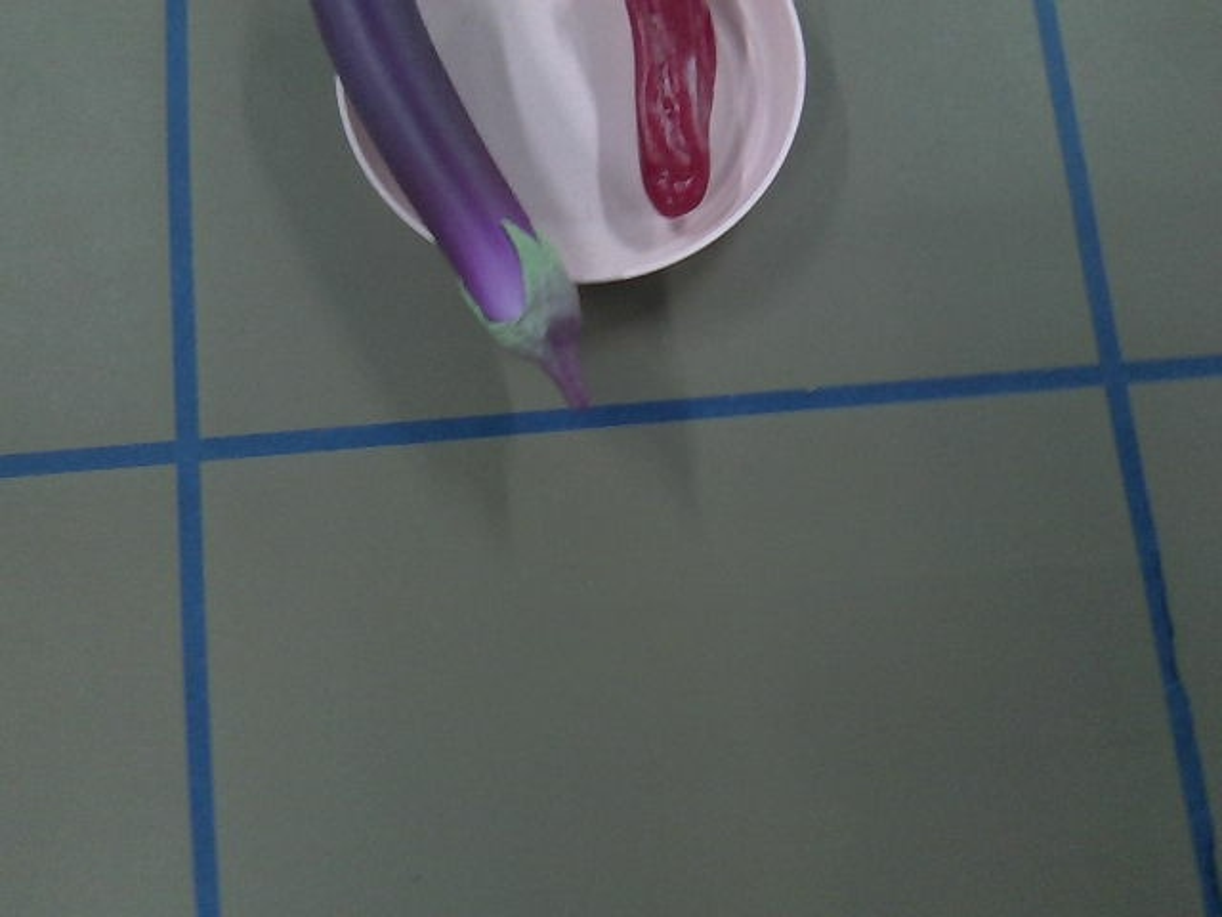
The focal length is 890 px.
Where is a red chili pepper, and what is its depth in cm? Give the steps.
Location: (673, 29)
Opposite edges: (636, 110), (711, 103)
Apparent size = √((711 − 636)² + (110 − 103)²) = 75 px
Actual size ≈ 3.1 cm
Depth = focal length × actual size ÷ apparent size = 890 × 3.1 ÷ 75 = 36.8 cm
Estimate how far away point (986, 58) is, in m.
0.41
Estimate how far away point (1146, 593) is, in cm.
37.3
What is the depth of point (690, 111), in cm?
36.7
